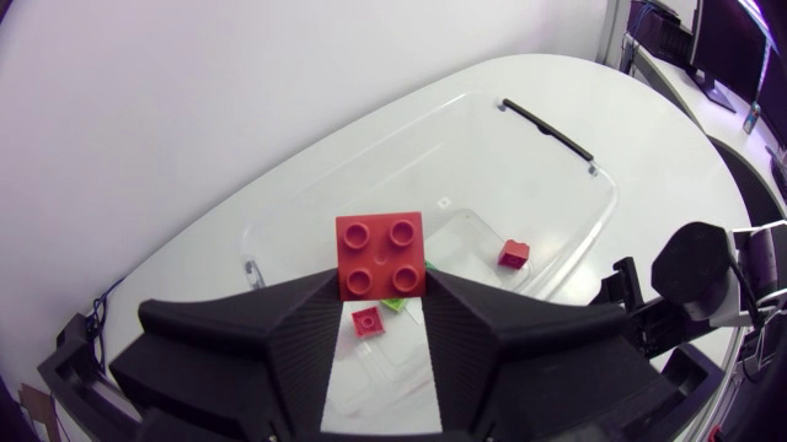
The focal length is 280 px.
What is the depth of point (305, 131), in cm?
51.9
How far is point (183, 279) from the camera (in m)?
0.40
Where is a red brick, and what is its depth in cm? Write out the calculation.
Pixel: (383, 255)
Opposite edges: (337, 258), (423, 254)
Size in the image = √((423 − 337)² + (258 − 254)²) = 86 px
True size ≈ 3.2 cm
Distance from the camera = focal length × true size / size in the image = 280 × 3.2 / 86 = 10.4 cm
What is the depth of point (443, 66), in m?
0.59
